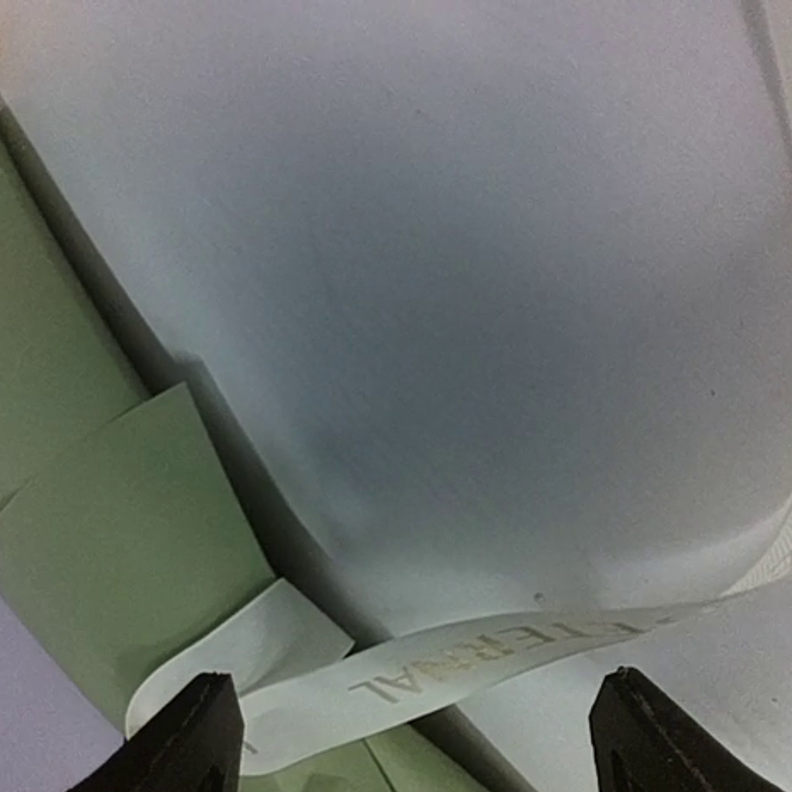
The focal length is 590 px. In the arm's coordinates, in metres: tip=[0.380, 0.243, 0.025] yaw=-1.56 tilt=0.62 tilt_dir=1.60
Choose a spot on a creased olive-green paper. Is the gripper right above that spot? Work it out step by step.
Creased olive-green paper: pixel (123, 552)
Going straight down, the gripper lands at: (451, 676)
Gap right in the picture ≈ -0.088 m
Gap up in the picture ≈ -0.005 m (as if seen from straight overhead; perspective puts the point's pixel above the landing spot)
Picture right, in the arm's axes = (cos(yaw), sin(yaw)) = (cos(-1.56), sin(-1.56)) = (0.011, -1.000)
Picture up, in the arm's axes = (-sin(yaw), cos(yaw)) = (1.000, 0.011)
Move = gap right × picture right + gap up × picture up = -0.088 × (0.011, -1.000) + (-0.005) × (1.000, 0.011) = (-0.006, 0.088) m
New position = tip + move = (0.380, 0.243) + (-0.006, 0.088) = (0.374, 0.331) m
Distance to move = √((-0.006)² + 0.088²) = 0.088 m
Lined up (within 0.02 m)? 0.088 ≥ 0.02, so no
